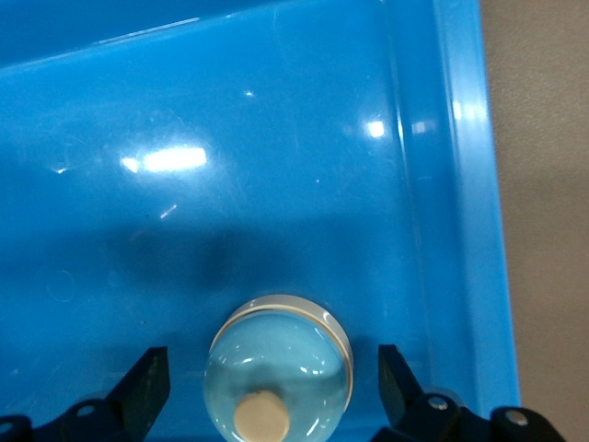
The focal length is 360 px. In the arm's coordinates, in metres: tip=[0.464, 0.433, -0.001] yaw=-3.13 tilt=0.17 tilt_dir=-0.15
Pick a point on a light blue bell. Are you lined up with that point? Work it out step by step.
Light blue bell: at (279, 372)
Where the gripper would land: (273, 352)
Offset right in the image ≈ 0.008 m
Offset up in the image ≈ 0.006 m, after correcting for the viewing angle (in raw pixels, the point is below the landing spot)
Image right, in the arm's axes = (cos(yaw), sin(yaw)) = (cos(-3.13), sin(-3.13)) = (-1.000, -0.012)
Image up, in the arm's axes = (-sin(yaw), cos(yaw)) = (0.012, -1.000)
Move = offset right × image right + offset up × image up = 0.008 × (-1.000, -0.012) + 0.006 × (0.012, -1.000) = (-0.008, -0.006) m
New position = tip + move = (0.464, 0.433) + (-0.008, -0.006) = (0.456, 0.427) m
Distance to move = √((-0.008)² + (-0.006)²) = 0.010 m
Lined up (within 0.02 m)? 0.010 < 0.02, so yes
